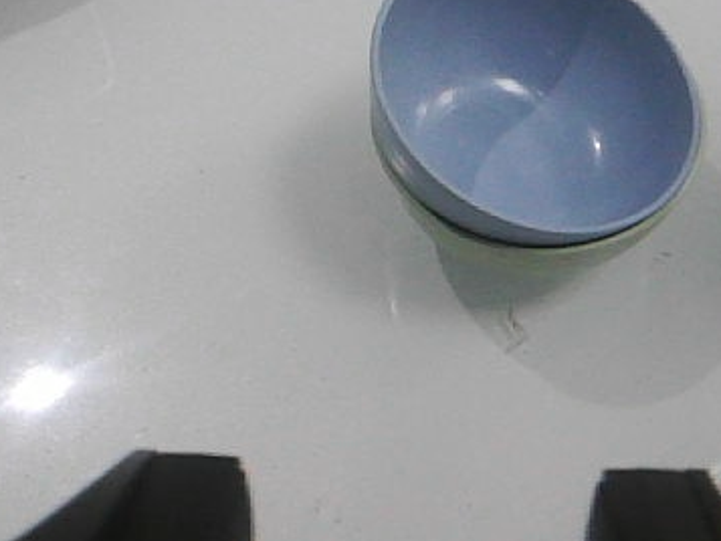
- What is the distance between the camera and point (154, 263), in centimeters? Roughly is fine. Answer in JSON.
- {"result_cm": 44}
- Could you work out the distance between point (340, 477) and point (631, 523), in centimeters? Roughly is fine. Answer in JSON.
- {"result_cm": 30}
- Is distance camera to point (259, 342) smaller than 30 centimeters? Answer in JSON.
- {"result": false}
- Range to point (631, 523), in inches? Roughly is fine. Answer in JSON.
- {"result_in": 4}
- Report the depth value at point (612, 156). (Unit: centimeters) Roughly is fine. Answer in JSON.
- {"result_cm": 43}
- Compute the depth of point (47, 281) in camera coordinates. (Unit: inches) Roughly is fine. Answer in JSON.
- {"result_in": 17}
